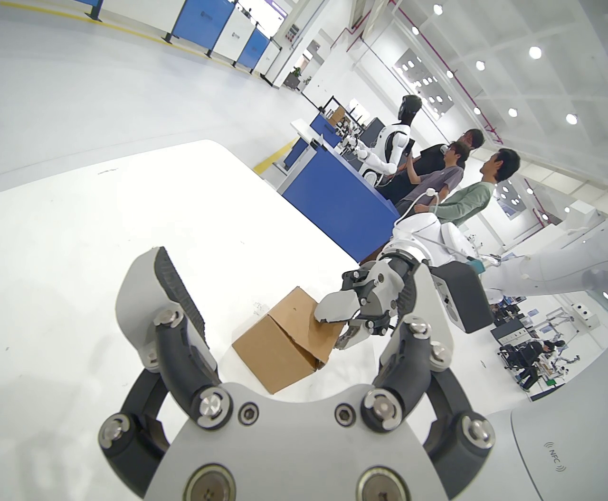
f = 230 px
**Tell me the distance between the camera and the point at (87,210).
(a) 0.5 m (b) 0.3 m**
b

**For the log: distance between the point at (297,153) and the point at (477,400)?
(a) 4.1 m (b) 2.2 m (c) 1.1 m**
a

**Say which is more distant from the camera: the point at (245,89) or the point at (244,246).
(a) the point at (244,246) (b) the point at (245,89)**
b

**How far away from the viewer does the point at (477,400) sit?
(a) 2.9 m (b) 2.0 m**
a

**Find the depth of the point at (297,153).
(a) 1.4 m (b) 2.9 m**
b

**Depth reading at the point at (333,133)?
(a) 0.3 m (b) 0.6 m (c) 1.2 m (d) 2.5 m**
d

